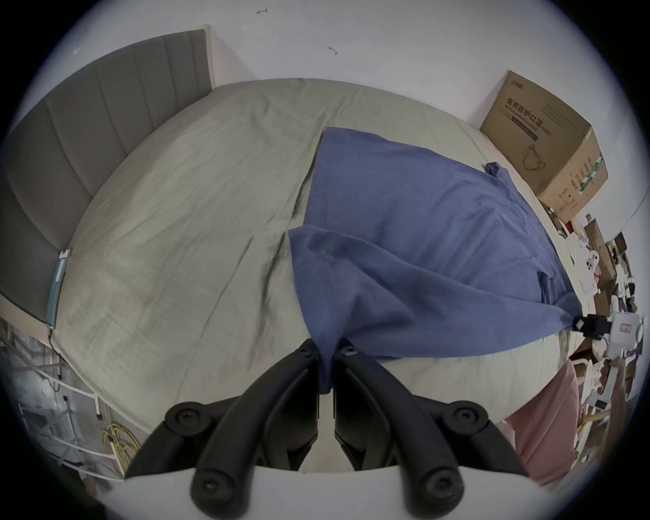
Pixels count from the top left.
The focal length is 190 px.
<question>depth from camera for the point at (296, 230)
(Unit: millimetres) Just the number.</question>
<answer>196</answer>
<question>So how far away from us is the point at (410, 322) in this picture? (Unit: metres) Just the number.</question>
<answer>0.152</answer>
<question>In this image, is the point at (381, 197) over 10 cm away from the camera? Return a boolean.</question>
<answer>True</answer>
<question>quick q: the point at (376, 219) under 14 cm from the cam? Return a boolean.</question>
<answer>False</answer>
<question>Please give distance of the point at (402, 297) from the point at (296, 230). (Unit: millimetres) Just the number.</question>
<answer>123</answer>
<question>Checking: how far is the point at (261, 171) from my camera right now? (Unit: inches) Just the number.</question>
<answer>9.8</answer>
